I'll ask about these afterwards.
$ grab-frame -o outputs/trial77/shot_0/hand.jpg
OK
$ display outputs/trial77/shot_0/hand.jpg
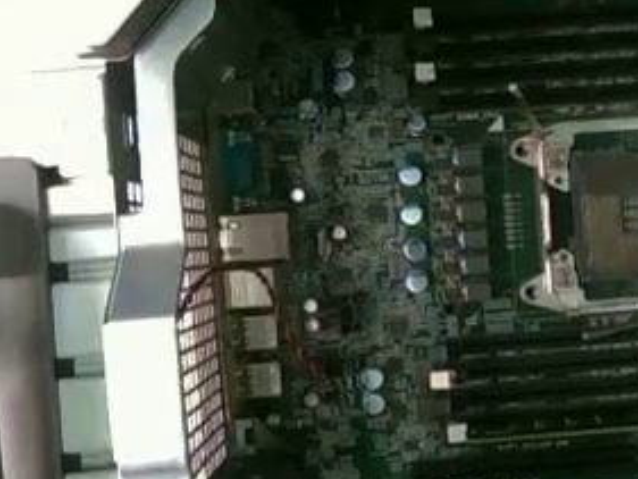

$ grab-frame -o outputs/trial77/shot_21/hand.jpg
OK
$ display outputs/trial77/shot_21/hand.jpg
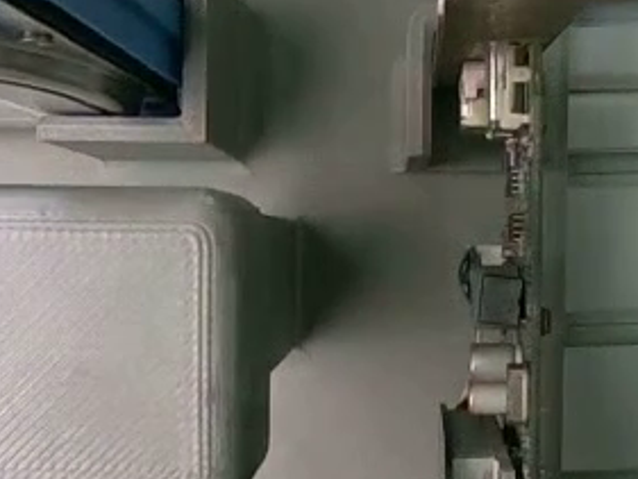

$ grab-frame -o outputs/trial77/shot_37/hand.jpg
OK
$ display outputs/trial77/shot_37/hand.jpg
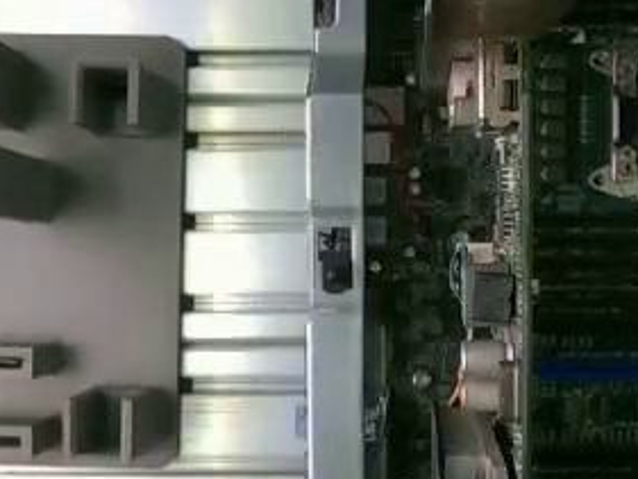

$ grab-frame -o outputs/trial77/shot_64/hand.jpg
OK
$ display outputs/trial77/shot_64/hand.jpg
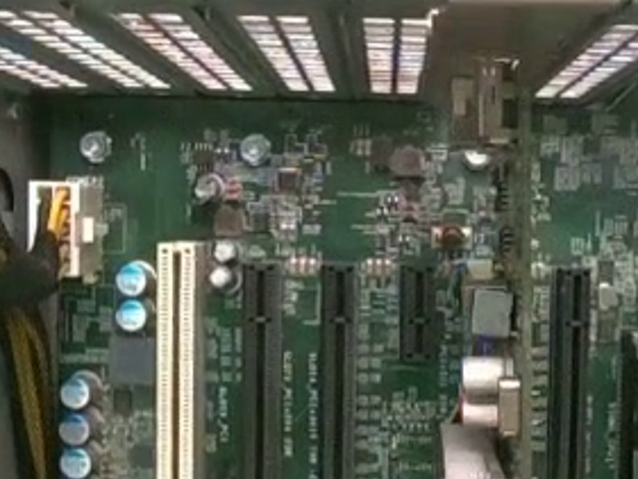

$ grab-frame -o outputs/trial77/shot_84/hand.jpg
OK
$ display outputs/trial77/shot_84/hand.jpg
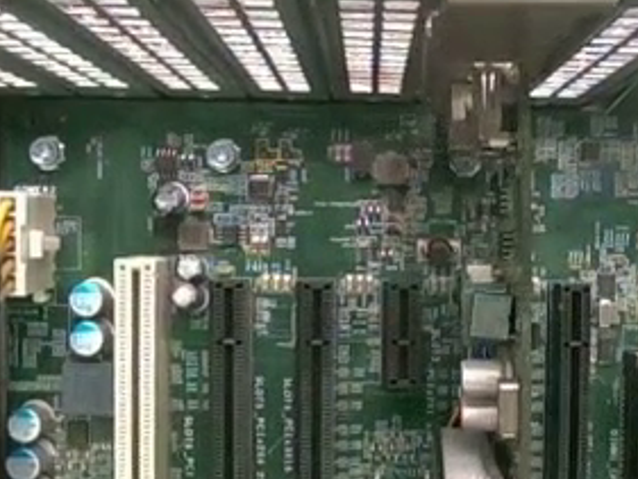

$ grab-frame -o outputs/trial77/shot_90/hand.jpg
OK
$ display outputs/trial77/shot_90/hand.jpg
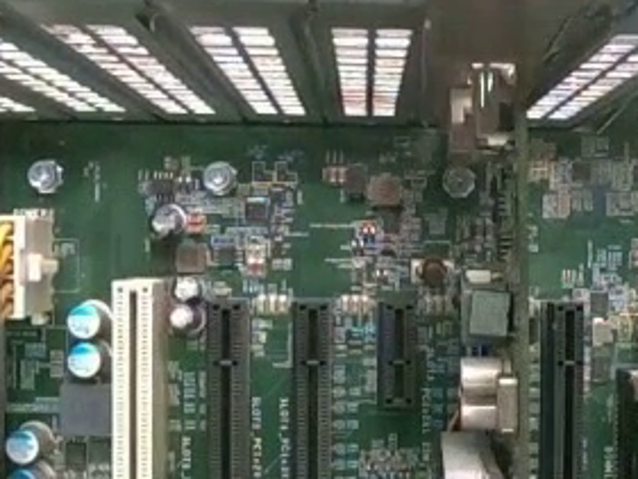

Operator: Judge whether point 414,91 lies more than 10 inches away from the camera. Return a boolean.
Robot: False
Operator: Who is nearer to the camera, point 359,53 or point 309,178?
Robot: Point 359,53.
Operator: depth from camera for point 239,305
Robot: Around 8.5 inches.
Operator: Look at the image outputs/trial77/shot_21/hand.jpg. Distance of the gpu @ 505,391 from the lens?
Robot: Around 5.8 inches.
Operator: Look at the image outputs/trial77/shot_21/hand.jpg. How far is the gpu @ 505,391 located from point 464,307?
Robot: Around 2.6 inches.
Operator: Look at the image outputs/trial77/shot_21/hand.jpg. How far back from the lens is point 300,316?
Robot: Around 8.5 inches.
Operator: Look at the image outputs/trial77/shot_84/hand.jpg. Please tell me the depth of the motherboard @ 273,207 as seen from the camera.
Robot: Around 8.6 inches.
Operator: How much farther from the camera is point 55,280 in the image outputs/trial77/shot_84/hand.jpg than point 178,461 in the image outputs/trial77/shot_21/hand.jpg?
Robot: 5.7 inches.
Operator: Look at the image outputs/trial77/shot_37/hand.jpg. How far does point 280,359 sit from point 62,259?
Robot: Around 4.5 inches.
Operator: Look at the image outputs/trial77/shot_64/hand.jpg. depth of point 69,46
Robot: Around 7.0 inches.
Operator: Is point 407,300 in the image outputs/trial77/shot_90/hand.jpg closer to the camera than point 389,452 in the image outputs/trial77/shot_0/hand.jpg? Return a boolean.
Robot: True
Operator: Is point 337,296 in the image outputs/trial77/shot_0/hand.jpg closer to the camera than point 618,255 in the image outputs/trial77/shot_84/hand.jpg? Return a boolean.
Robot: False
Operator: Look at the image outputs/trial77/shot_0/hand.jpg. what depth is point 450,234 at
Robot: Around 13.7 inches.
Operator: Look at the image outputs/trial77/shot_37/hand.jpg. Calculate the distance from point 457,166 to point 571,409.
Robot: Around 4.9 inches.
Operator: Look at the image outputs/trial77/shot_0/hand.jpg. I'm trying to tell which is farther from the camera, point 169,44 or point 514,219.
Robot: Point 514,219.
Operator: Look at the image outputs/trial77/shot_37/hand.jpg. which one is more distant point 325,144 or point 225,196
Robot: Point 225,196.
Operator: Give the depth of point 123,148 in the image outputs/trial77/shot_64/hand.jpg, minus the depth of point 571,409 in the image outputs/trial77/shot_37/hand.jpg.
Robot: -6.3 inches.
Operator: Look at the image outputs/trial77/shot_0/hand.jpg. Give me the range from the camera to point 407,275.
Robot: Around 13.7 inches.
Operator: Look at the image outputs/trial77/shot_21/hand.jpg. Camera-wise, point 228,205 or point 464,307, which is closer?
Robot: Point 228,205.
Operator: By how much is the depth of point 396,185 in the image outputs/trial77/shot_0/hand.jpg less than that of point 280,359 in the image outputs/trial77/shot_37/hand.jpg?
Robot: 3.4 inches.
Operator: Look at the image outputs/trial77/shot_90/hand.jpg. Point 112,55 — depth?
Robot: Around 5.8 inches.
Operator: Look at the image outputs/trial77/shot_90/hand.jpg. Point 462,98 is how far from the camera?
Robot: Around 6.9 inches.
